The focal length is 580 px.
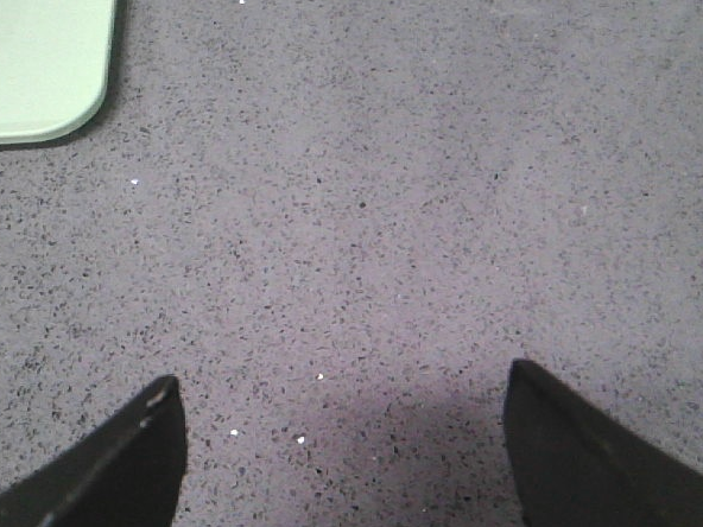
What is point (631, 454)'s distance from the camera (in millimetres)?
81

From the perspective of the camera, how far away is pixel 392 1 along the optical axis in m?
0.368

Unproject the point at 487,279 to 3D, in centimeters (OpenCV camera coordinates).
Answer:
(6.5, 0.8, 28.1)

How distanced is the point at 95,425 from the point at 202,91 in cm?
18.5

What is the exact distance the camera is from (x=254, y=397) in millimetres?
250

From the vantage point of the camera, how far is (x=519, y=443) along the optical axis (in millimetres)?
109

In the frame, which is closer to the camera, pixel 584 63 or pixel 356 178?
pixel 356 178

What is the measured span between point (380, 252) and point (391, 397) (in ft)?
0.231

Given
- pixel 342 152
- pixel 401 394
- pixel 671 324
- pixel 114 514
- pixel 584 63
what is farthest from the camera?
pixel 584 63

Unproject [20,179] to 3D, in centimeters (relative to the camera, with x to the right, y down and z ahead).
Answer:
(-16.7, -4.2, 29.5)

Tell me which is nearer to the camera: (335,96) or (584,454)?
(584,454)

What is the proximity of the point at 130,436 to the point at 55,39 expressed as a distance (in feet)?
1.069

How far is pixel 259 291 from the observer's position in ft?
0.895

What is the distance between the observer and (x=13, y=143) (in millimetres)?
305

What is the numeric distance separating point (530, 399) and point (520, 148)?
0.240 meters

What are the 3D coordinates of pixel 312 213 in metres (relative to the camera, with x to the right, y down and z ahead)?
(-0.019, -0.025, 0.293)

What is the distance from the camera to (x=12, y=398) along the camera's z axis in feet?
0.806

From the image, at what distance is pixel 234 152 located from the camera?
30.9cm

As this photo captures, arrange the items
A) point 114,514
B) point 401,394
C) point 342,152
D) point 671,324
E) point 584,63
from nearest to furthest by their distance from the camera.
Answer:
point 114,514 < point 401,394 < point 671,324 < point 342,152 < point 584,63

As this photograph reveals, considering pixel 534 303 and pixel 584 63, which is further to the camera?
pixel 584 63

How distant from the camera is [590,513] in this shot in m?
0.082

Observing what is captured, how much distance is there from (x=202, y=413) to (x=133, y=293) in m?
0.066

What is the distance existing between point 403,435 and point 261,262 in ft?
0.335
